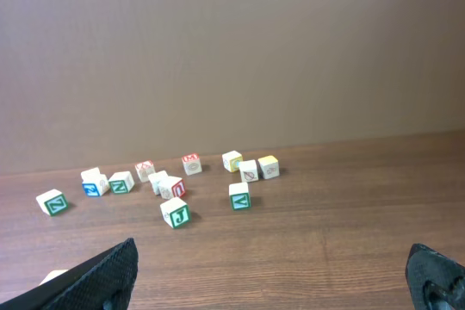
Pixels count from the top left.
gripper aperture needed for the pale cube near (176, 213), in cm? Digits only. 4
